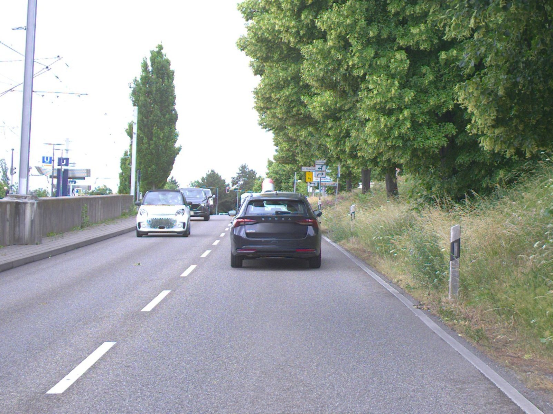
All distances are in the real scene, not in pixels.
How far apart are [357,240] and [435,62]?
29.8ft

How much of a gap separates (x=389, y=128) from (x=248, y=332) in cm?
1287

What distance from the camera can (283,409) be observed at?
8.34 meters

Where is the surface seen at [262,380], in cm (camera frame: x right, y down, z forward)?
(-12, 139, 954)

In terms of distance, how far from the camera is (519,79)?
14.5 m

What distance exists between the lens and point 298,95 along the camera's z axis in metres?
41.5

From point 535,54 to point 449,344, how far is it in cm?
452

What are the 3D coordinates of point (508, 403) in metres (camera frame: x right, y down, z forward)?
(1.68, 1.42, 8.56)

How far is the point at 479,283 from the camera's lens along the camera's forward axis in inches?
615

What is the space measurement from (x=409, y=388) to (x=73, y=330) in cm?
489

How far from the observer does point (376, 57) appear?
2510 cm

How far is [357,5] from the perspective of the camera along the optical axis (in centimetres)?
2577

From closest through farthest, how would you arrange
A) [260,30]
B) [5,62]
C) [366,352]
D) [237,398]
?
[237,398], [366,352], [260,30], [5,62]

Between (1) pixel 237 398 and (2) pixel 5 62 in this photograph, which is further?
(2) pixel 5 62

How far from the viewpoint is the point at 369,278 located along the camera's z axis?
20.8 meters

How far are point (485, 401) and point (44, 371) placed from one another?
3.71 m

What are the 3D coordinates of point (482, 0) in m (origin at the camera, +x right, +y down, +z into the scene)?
(2.09, -2.09, 11.99)

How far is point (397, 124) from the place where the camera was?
24899 mm

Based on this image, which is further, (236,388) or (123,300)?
(123,300)

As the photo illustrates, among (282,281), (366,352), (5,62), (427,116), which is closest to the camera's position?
(366,352)

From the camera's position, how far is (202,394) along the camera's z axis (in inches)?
350

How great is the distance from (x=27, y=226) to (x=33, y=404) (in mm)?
20055

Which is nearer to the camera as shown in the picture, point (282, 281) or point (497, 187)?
point (282, 281)
